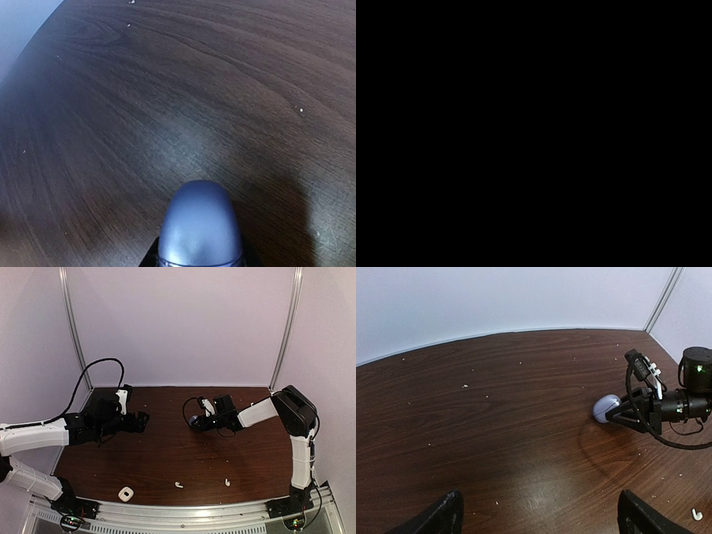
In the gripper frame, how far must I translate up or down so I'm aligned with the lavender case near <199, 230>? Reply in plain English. The lavender case near <199, 230> is 2.5 centimetres up.
